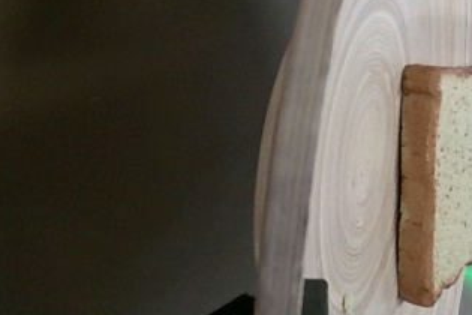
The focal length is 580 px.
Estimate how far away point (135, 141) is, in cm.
22.1
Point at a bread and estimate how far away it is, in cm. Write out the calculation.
Location: (466, 117)
Opposite edges: (462, 274), (466, 67)
Size in the image = √((466 − 462)² + (274 − 67)²) = 207 px
Actual size ≈ 10.3 cm
Depth = focal length × actual size ÷ size in the image = 580 × 10.3 ÷ 207 = 28.9 cm
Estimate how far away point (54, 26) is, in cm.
18.2
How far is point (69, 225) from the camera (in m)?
0.20
